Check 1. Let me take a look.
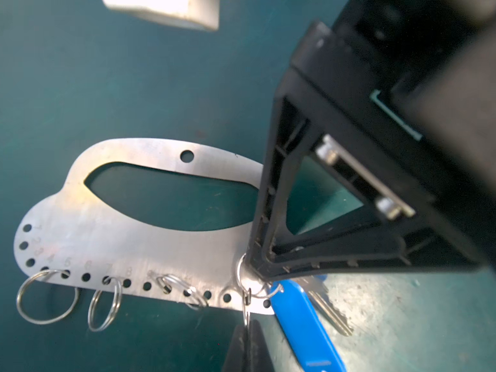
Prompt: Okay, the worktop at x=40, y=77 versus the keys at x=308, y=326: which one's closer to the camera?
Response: The keys.

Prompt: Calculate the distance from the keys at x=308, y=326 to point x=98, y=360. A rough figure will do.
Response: 10 centimeters.

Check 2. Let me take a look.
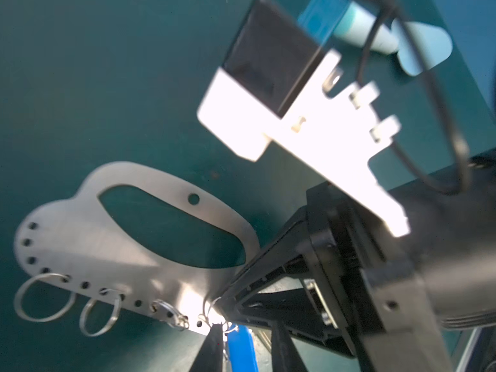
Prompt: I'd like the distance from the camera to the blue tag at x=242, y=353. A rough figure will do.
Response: 12 centimeters.

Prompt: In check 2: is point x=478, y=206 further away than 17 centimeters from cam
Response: No.

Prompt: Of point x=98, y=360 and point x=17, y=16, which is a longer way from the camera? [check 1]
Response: Point x=17, y=16.

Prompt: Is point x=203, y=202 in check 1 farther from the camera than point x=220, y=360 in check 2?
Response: Yes.

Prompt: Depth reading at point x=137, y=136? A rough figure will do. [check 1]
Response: 13 centimeters.

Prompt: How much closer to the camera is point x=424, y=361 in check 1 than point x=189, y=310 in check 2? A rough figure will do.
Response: 3 centimeters.

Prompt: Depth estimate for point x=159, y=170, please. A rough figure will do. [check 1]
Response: 13 centimeters.

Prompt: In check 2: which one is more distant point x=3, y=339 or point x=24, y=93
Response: Point x=24, y=93.

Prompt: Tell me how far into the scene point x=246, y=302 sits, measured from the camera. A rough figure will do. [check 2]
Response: 13 centimeters.

